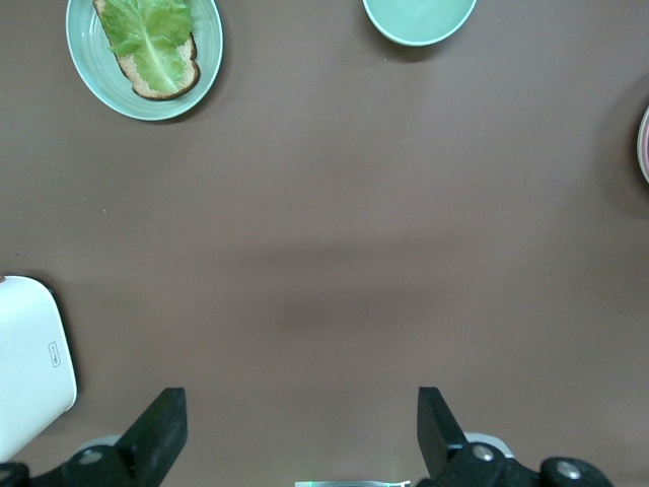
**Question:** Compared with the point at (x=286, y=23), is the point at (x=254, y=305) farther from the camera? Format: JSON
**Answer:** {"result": true}

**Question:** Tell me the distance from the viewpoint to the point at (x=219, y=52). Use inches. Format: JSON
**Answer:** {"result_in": 19.5}

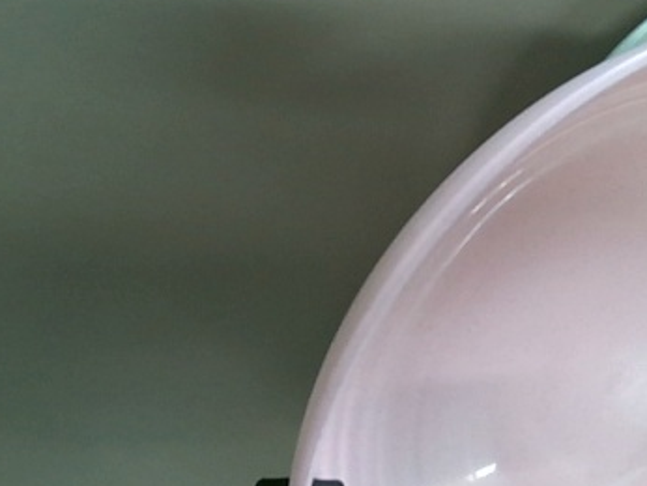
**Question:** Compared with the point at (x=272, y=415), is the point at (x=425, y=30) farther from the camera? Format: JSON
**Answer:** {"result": false}

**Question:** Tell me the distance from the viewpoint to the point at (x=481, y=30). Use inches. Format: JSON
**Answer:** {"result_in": 11.0}

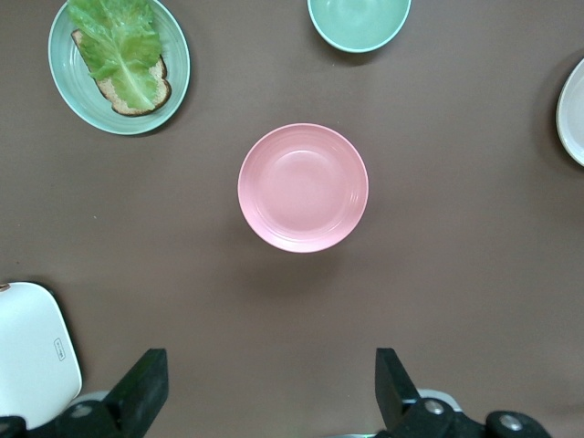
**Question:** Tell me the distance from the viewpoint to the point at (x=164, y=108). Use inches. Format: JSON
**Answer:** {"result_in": 20.6}

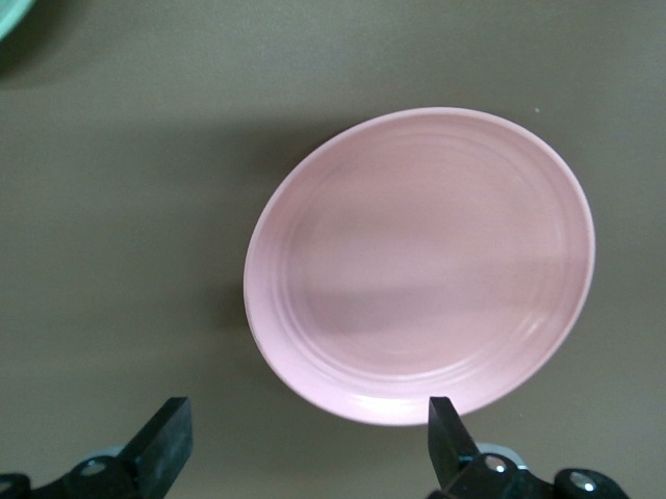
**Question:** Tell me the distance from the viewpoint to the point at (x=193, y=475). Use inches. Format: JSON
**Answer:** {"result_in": 11.9}

